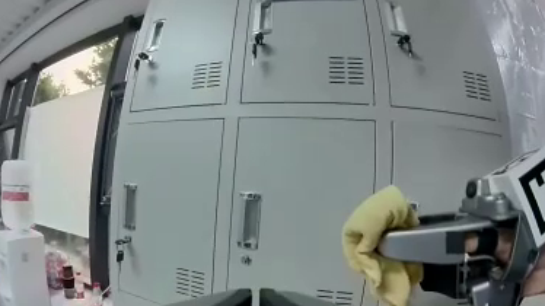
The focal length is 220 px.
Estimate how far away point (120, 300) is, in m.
0.49
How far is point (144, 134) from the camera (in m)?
0.49
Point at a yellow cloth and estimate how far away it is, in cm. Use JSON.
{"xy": [386, 210], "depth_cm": 17.8}
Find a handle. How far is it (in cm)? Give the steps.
Position in the image: (246, 232)
Endpoints: (246, 248), (251, 191)
Span in pixels = √((251 − 246)² + (248 − 191)²) = 57 px
Real span ≈ 11.1 cm
Depth = focal length × real span ÷ span in pixels = 220 × 11.1 ÷ 57 = 42.8 cm
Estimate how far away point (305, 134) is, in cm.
40.1
